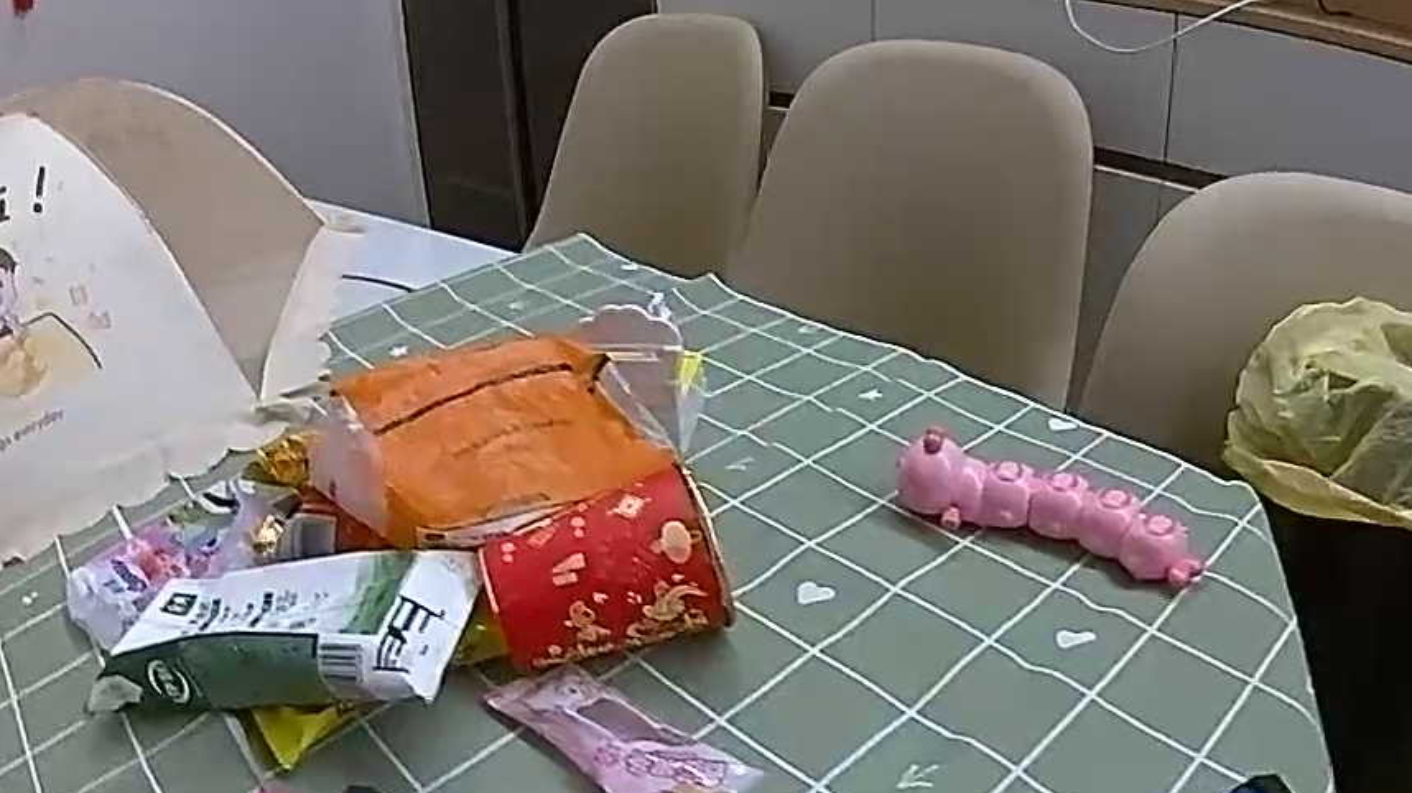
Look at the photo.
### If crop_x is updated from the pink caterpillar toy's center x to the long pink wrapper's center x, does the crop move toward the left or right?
Left

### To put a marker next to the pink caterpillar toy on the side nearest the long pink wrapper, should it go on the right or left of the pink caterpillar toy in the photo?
Left

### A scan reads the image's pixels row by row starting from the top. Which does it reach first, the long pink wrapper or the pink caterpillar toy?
The pink caterpillar toy

